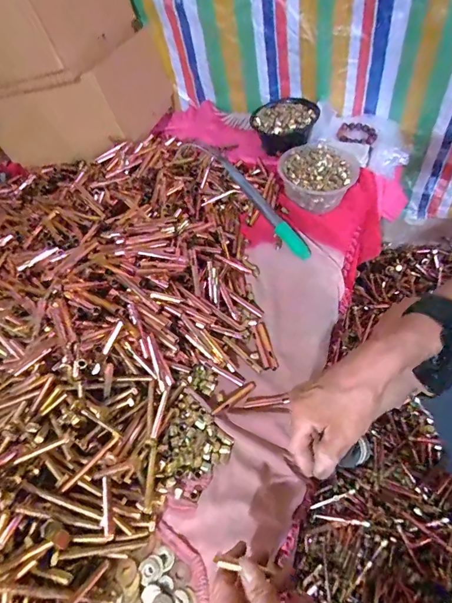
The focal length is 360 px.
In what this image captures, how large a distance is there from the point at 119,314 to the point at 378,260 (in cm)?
91.0

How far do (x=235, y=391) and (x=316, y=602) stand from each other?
1.545 ft

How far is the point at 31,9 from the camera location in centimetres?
87.0

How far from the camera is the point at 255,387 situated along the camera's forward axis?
1.797 ft

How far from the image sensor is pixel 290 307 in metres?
0.657

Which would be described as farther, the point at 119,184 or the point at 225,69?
the point at 225,69

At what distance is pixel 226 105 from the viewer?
103.0cm

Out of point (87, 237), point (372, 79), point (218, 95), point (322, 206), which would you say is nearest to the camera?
point (87, 237)

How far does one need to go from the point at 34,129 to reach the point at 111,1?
0.423 metres

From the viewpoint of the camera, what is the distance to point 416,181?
1042 millimetres

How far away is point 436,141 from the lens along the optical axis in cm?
93.9

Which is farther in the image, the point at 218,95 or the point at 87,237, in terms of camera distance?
the point at 218,95

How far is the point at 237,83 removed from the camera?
97.5 cm

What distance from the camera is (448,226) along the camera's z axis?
116.2 centimetres

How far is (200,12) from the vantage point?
0.848 m

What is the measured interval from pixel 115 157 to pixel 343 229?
1.718ft

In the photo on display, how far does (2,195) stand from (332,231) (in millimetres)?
830

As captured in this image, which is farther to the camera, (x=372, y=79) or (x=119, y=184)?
(x=372, y=79)

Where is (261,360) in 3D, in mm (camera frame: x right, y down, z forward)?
(56, 93, 575)

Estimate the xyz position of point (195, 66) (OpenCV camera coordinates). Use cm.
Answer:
(-8.2, -62.8, 96.8)

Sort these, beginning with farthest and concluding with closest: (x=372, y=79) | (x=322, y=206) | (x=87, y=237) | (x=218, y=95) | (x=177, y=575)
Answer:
(x=218, y=95)
(x=372, y=79)
(x=322, y=206)
(x=87, y=237)
(x=177, y=575)

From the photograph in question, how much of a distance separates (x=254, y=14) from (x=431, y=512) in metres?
1.141

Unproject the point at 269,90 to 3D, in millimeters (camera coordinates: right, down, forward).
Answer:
(117, -562, 969)
